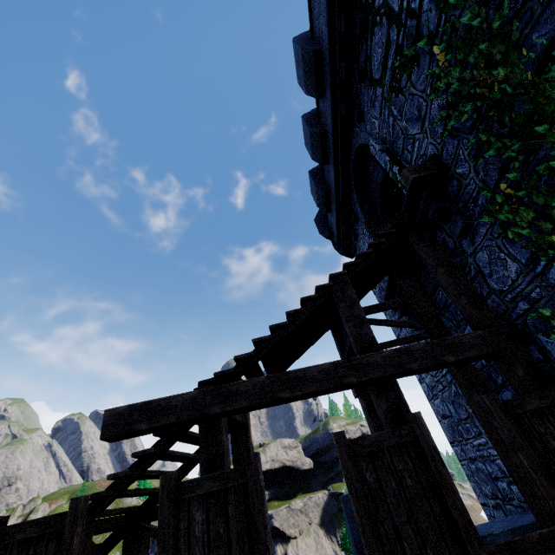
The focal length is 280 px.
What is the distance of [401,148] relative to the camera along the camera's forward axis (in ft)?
20.8

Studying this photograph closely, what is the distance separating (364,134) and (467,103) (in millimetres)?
4208

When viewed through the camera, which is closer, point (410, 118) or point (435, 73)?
point (435, 73)

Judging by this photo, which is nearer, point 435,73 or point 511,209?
point 511,209

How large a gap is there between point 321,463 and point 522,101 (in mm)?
88903

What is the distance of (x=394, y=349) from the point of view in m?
4.25

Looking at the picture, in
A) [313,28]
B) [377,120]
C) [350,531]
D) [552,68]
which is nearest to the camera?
[552,68]

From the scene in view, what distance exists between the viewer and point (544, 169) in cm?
325

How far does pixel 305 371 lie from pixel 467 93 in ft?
15.5

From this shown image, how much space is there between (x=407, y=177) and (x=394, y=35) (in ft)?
9.67

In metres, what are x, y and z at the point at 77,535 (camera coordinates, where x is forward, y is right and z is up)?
(3.03, -2.18, -2.82)

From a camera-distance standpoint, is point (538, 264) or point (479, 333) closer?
point (538, 264)

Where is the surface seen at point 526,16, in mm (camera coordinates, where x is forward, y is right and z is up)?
(3086, 2773, 2908)

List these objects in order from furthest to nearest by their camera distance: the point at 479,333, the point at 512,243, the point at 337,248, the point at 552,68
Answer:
the point at 337,248 → the point at 479,333 → the point at 512,243 → the point at 552,68

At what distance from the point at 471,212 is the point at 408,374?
2955mm

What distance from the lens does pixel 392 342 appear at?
19.1 ft

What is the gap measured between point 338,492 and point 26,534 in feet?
264

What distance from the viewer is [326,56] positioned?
26.4ft

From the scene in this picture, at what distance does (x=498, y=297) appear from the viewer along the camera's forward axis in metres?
4.68

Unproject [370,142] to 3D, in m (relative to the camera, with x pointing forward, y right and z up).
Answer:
(7.48, 2.51, 3.64)

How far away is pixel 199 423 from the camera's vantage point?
13.6ft

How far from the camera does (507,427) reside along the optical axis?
10.3ft

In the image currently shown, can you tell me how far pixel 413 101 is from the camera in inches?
214
